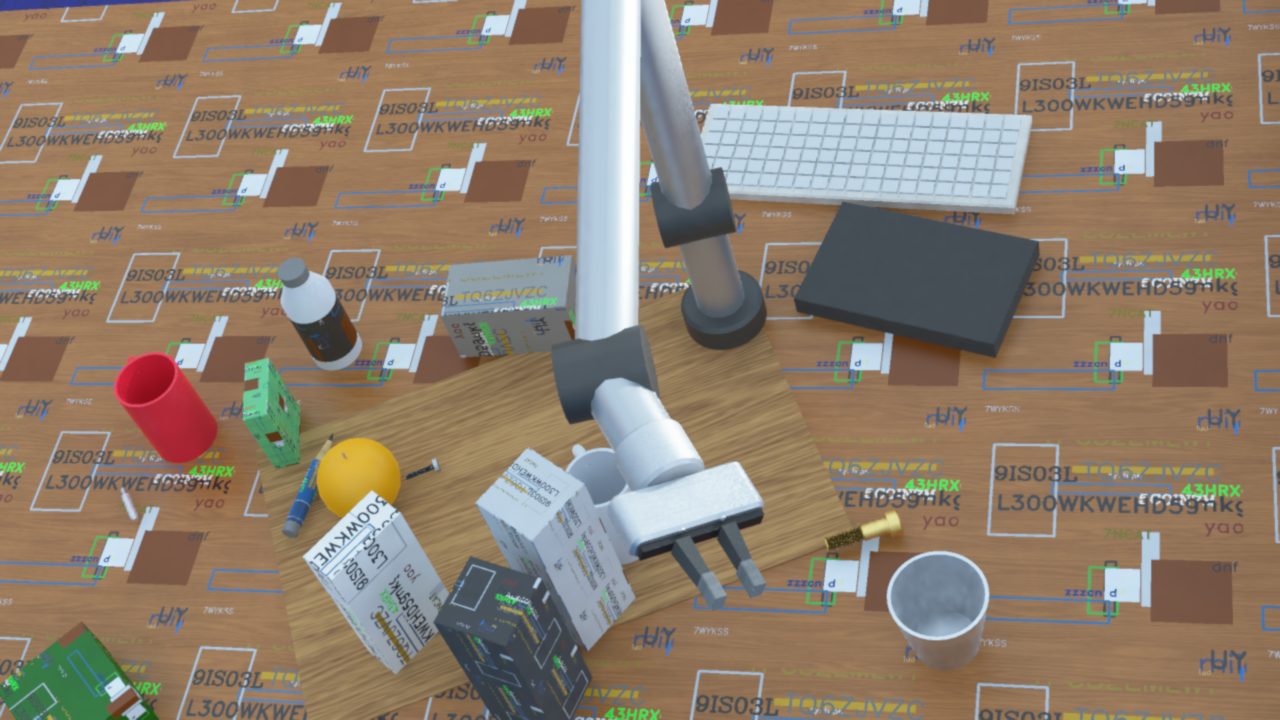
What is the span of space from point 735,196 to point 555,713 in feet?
2.09

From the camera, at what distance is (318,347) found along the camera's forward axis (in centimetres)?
198.8

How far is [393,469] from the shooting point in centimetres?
185.6

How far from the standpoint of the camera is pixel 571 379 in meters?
1.42

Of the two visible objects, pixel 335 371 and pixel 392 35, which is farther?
pixel 392 35

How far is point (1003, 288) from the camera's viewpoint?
6.099 ft

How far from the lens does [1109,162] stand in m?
1.96

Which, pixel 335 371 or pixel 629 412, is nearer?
pixel 629 412

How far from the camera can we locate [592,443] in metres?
1.88

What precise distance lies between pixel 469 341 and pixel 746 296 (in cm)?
29.5

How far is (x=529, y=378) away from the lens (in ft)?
6.40

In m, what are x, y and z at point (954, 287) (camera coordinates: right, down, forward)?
(0.313, -0.072, 1.873)

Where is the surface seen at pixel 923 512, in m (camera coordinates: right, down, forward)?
(0.265, 0.142, 1.753)

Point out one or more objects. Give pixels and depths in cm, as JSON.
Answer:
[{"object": "bottle", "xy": [318, 316], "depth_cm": 195.1}, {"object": "bolt", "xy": [868, 531], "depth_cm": 172.9}]

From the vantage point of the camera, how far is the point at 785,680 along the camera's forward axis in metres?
1.68

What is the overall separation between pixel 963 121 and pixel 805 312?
0.29 meters

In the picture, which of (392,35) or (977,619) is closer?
(977,619)

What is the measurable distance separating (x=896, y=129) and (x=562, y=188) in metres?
0.38
